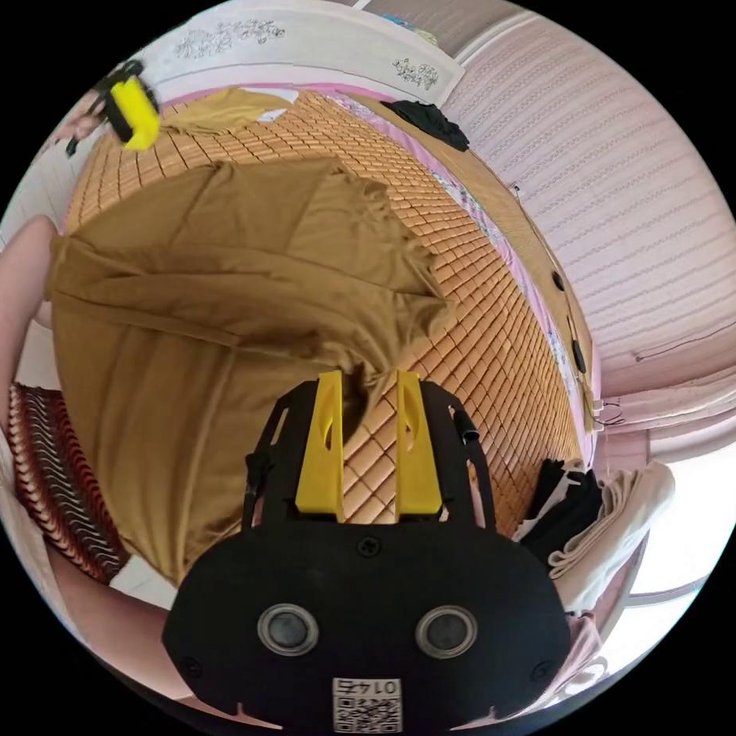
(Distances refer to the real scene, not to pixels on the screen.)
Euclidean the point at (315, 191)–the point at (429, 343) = 12.7 in
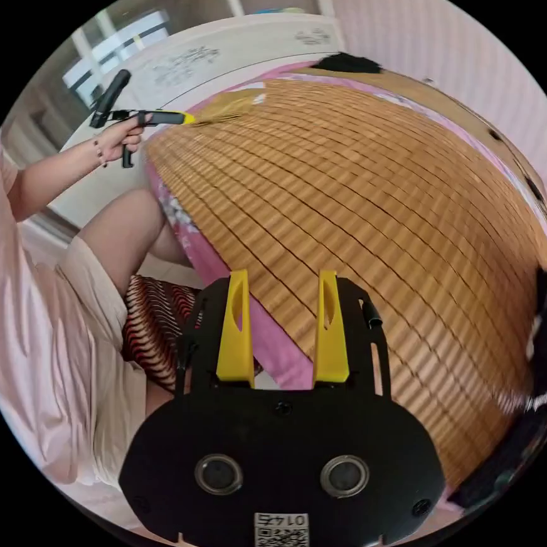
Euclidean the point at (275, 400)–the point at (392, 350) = 8.0 in
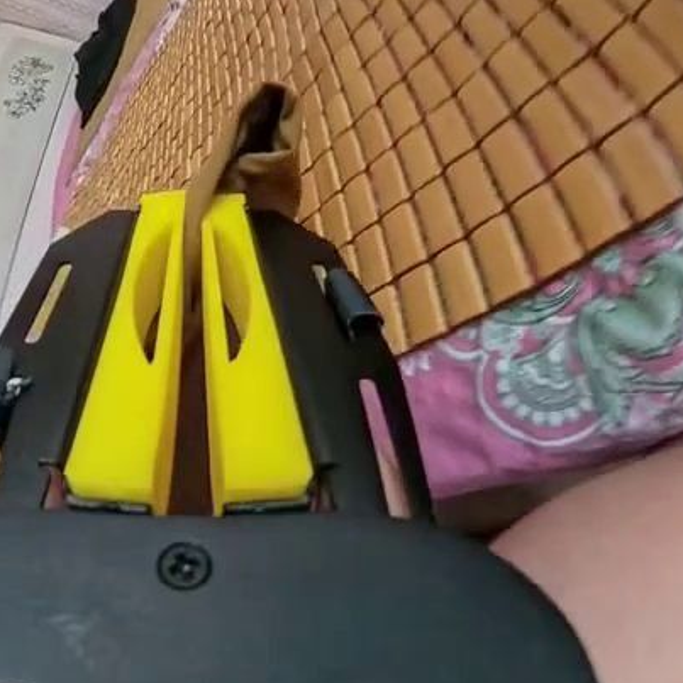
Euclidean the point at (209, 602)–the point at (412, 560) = 1.0 in
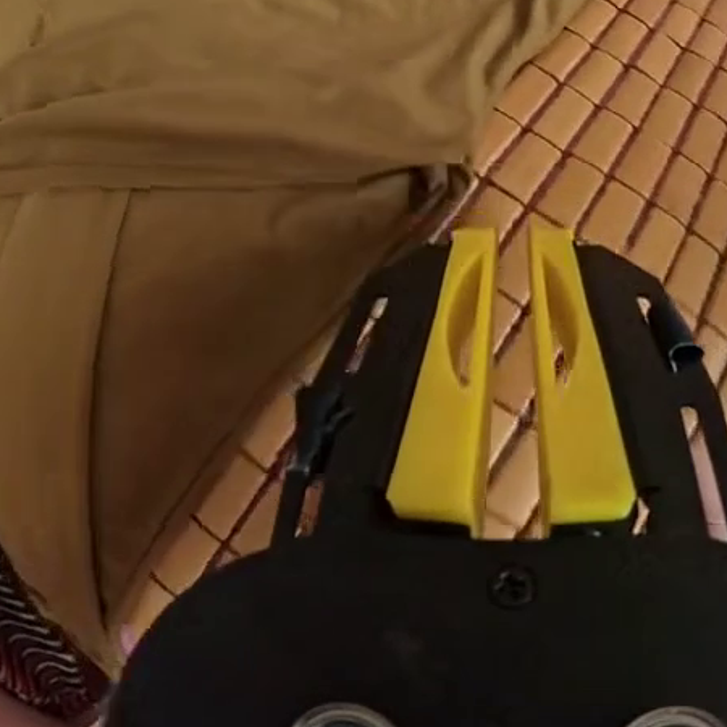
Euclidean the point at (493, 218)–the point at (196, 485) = 7.4 in
